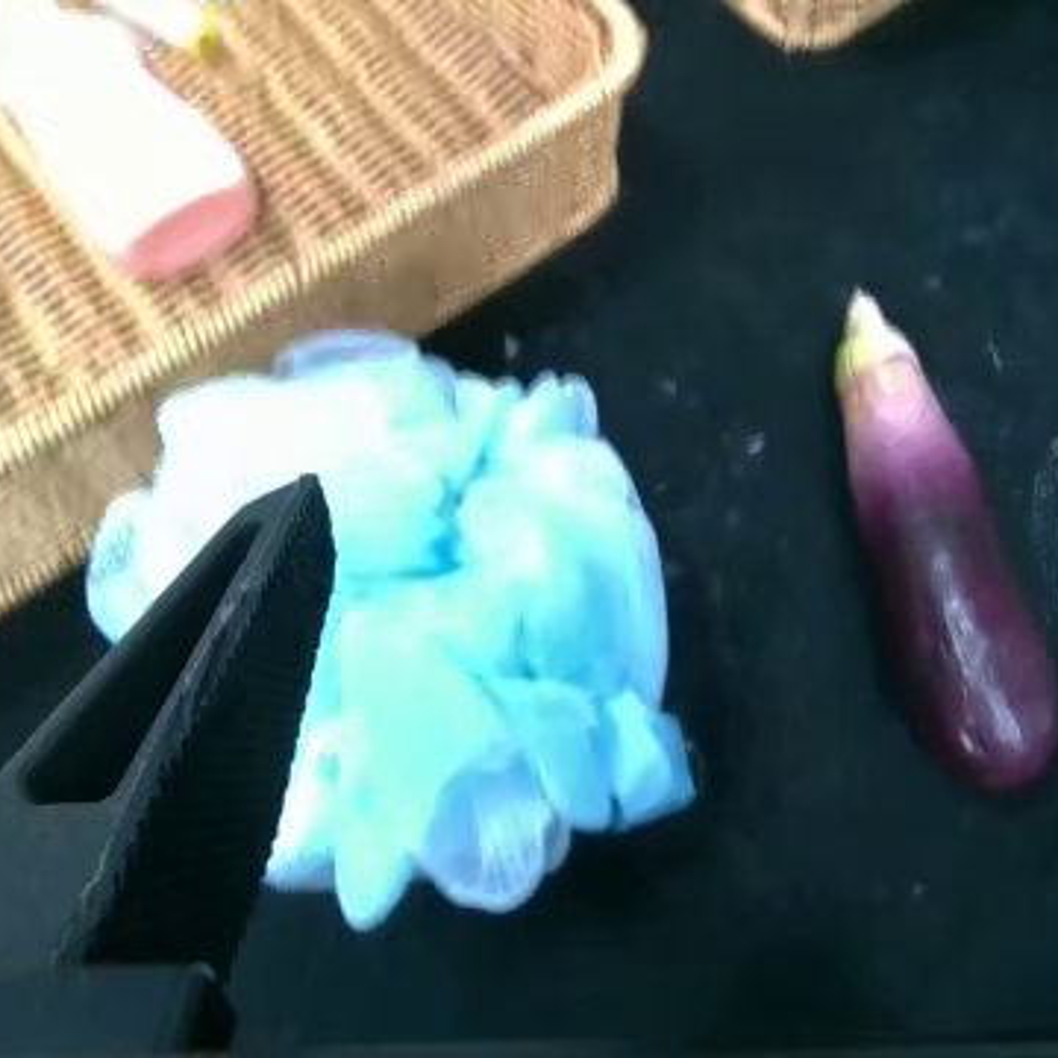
Q: I'm curious how wide the eggplant at pixel (947,574) is. In centimetres, please.
A: 3.9 centimetres
Q: What's the depth to the pouf at pixel (418,636), in centimetres?
A: 19.0 centimetres
Q: Measure longest side of the eggplant at pixel (947,574). In centimetres, please.
A: 17.2 centimetres
